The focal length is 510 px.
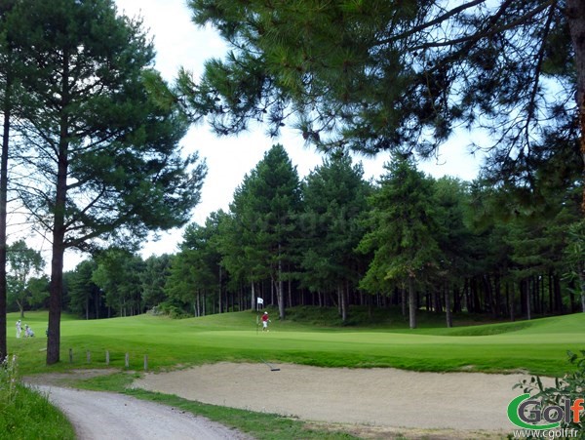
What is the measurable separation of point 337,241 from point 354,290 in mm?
8407

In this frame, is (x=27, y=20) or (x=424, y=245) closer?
(x=27, y=20)

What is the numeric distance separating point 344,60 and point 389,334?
89.6ft

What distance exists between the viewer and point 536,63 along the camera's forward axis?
819 cm

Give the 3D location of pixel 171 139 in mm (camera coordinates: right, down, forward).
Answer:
(-4992, -3328, 21156)

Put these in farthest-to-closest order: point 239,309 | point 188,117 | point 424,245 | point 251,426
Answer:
point 239,309 → point 424,245 → point 251,426 → point 188,117

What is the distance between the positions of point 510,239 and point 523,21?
137ft

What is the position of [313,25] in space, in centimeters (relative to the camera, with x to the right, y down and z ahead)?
(22, -203, 537)

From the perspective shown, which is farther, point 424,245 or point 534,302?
point 534,302

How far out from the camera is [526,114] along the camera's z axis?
8.42m

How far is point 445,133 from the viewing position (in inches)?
346

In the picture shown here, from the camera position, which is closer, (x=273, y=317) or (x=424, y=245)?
(x=424, y=245)

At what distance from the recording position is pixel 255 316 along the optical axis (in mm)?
54250

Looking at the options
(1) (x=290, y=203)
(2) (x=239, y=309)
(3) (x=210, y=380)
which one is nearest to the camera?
(3) (x=210, y=380)

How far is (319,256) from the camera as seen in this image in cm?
5053

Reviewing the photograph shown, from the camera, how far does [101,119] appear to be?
19.2 m

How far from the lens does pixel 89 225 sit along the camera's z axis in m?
20.0

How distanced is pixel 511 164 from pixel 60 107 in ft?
56.0

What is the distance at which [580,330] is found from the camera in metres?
28.1

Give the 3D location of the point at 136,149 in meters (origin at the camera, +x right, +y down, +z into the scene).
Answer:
(-6.16, -2.78, 20.39)

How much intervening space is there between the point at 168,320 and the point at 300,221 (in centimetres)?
1995

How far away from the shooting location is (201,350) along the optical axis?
22.4 m

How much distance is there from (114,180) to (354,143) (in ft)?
40.2
